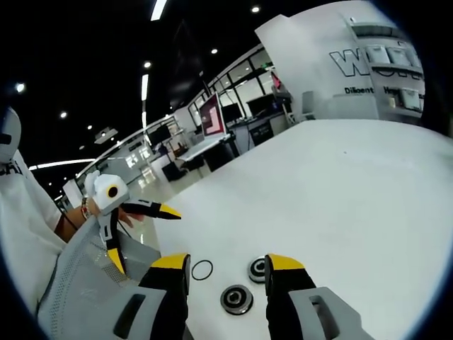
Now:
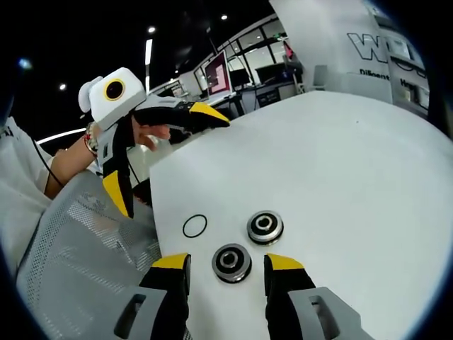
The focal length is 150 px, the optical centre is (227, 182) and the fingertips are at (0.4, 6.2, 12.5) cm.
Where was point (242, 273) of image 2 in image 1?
[245, 306]
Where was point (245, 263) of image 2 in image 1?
[248, 299]
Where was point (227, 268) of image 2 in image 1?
[233, 304]
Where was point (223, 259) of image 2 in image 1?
[229, 297]
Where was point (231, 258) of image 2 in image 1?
[235, 296]
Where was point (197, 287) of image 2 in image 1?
[208, 321]
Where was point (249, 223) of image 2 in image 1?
[249, 267]
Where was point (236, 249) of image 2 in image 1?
[239, 289]
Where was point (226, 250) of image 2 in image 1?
[231, 290]
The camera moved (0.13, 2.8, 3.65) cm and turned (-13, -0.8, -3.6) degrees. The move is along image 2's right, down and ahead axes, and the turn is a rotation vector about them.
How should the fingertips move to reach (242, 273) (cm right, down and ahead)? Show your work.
Match in image 1: (245, 306)
Lens distortion: too large to triangulate
Estimated depth ≈ 12.7 cm
Right of the camera ≈ 1.4 cm
Down from the camera ≈ 8.9 cm
From the fingertips = (right, down, depth) − fingertips = (1.4, 8.9, 12.7) − (0.4, 6.2, 12.5) = (1.0, 2.7, 0.2) cm
Would closing now pinch that exact spot? no
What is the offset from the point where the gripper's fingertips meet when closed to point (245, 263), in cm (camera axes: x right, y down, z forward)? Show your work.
Match in image 1: (248, 299)
Lens distortion: too large to triangulate
Estimated depth ≈ 13.3 cm
Right of the camera ≈ 1.8 cm
Down from the camera ≈ 8.1 cm
From the fingertips = (right, down, depth) − fingertips = (1.8, 8.1, 13.3) − (0.4, 6.2, 12.5) = (1.4, 1.9, 0.8) cm
Would closing now pinch that exact spot? no
